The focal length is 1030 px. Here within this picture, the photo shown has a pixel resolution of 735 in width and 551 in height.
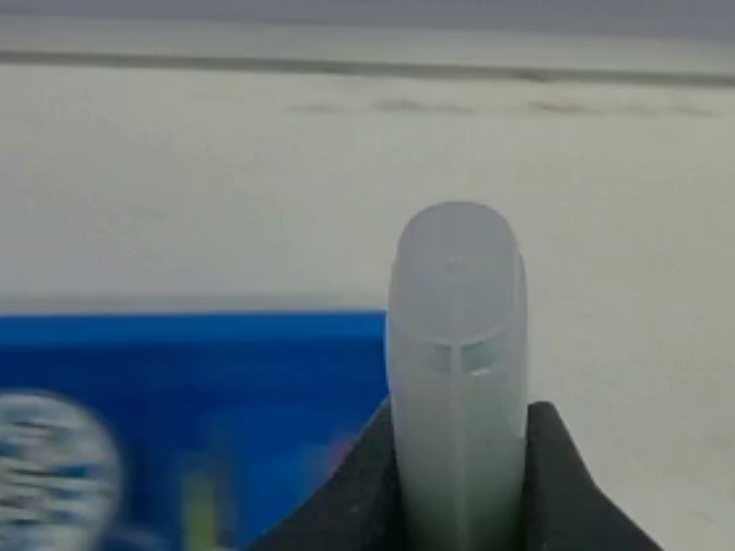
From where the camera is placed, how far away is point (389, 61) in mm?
509

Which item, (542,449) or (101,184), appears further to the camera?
(101,184)

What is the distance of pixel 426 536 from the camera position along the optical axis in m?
0.115

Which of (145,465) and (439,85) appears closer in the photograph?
(145,465)

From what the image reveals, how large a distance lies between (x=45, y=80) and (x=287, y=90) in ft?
0.352

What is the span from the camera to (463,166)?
1.584 ft

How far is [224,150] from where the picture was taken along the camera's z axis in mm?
480

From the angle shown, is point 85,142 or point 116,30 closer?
point 85,142

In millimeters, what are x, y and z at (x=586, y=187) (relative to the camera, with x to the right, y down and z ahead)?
(105, -42, 481)

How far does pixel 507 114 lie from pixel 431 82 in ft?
0.132

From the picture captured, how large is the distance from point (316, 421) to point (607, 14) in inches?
9.86

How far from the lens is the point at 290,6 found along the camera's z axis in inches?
19.92

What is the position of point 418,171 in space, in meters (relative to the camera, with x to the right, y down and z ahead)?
(0.025, -0.048, 0.481)

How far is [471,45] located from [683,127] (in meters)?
0.114

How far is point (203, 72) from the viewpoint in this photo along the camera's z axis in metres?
0.498

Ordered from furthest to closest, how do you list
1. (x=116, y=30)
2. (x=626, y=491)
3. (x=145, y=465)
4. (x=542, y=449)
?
(x=116, y=30)
(x=626, y=491)
(x=145, y=465)
(x=542, y=449)

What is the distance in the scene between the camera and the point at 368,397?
413 millimetres

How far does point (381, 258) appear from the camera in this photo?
1.518ft

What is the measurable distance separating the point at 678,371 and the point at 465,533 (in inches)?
14.09

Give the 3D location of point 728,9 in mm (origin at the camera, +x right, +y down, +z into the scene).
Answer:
(182, -135, 501)

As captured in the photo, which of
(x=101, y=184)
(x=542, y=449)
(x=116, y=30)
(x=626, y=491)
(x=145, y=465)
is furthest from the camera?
(x=116, y=30)

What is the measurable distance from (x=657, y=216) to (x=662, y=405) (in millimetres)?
94

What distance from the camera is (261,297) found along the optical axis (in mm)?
454
